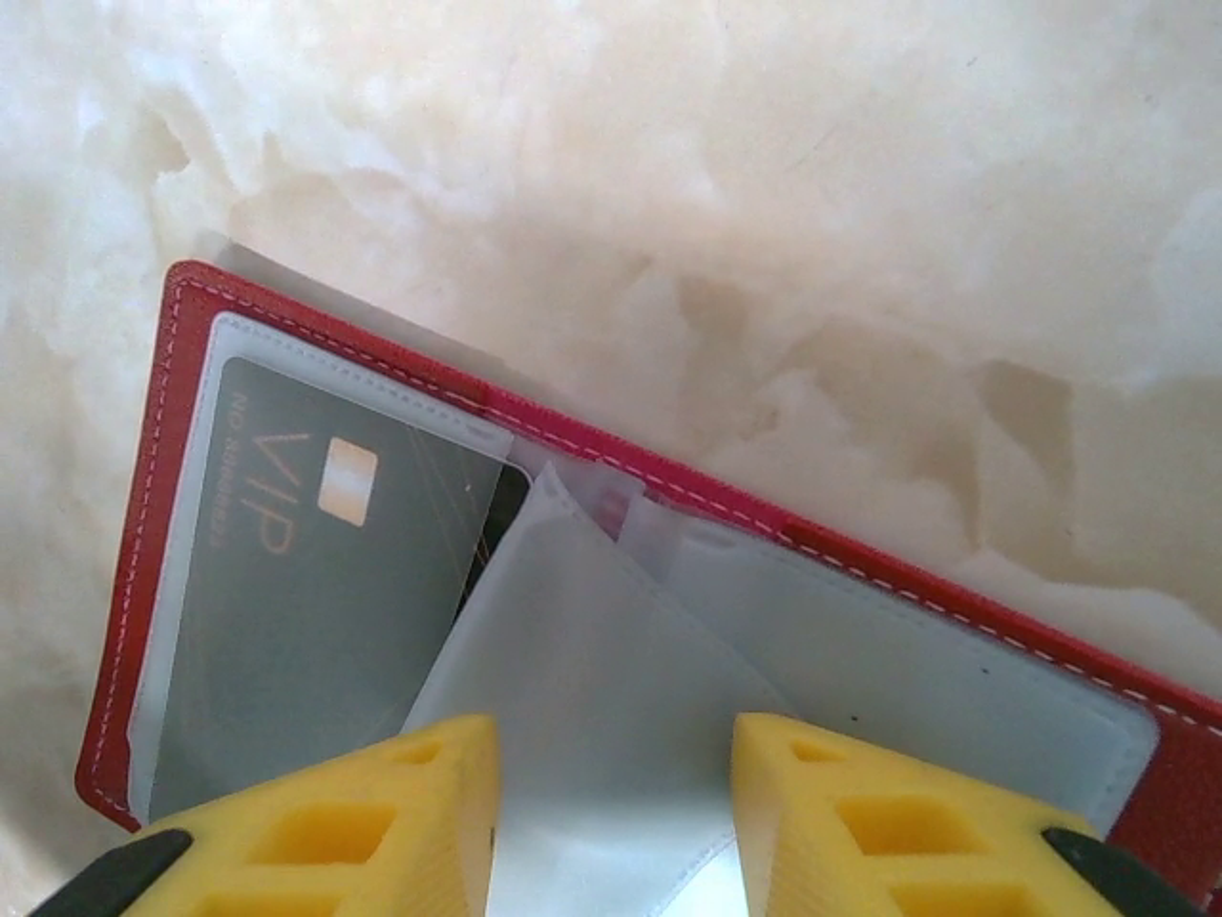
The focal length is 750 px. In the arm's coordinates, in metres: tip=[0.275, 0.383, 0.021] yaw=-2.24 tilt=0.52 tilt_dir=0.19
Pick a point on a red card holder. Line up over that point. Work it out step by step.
Red card holder: pixel (1169, 826)
Where the gripper would land: (626, 739)
Error right in the image: about 0.060 m
Error up in the image: about -0.002 m
Image right, in the arm's axes = (cos(yaw), sin(yaw)) = (cos(-2.24), sin(-2.24)) = (-0.620, -0.784)
Image up, in the arm's axes = (-sin(yaw), cos(yaw)) = (0.784, -0.620)
Move = error right * image right + error up * image up = 0.060 * (-0.620, -0.784) + (-0.002) * (0.784, -0.620) = (-0.039, -0.046) m
New position = tip + move = (0.275, 0.383) + (-0.039, -0.046) = (0.236, 0.337) m
Distance to move = sqrt((-0.039)^2 + (-0.046)^2) = 0.060 m
Lined up to begin with (within 0.02 m)? 0.060 >= 0.02, so no
